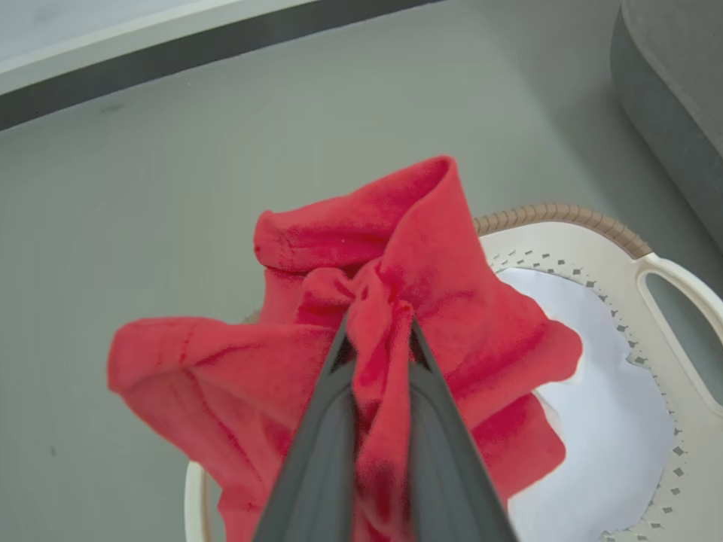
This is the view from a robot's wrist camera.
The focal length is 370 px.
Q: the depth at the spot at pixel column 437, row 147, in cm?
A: about 44.7 centimeters
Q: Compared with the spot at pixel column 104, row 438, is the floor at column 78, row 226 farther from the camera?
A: yes
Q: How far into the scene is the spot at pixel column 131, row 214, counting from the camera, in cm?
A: about 40.9 centimeters
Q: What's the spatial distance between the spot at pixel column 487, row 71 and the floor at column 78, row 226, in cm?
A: about 52.9 centimeters
